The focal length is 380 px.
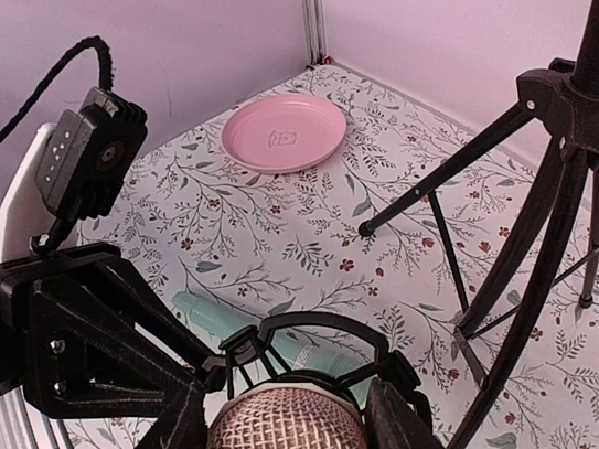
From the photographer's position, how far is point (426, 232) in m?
0.453

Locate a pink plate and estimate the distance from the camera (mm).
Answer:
(282,136), 593 mm

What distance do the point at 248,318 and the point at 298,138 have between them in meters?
0.311

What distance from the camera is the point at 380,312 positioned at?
392 millimetres

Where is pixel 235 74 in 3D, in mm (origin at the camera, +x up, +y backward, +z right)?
(308, -722, -130)

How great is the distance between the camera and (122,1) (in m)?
0.488

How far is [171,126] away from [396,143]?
43.2cm

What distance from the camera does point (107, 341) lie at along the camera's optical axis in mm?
125

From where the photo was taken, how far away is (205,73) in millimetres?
677

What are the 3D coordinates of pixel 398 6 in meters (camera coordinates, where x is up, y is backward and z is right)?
(0.376, -0.560, 0.176)

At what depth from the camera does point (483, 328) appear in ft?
1.174

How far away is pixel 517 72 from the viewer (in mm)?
459

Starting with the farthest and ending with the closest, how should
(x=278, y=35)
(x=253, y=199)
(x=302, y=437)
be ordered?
1. (x=278, y=35)
2. (x=253, y=199)
3. (x=302, y=437)

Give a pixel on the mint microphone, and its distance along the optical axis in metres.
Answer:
(214, 318), 0.375 metres

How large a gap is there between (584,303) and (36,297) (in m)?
0.491

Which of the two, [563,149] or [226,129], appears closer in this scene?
[563,149]

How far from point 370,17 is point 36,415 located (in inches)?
32.21

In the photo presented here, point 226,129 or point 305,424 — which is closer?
point 305,424

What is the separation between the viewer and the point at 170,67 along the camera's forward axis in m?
0.621
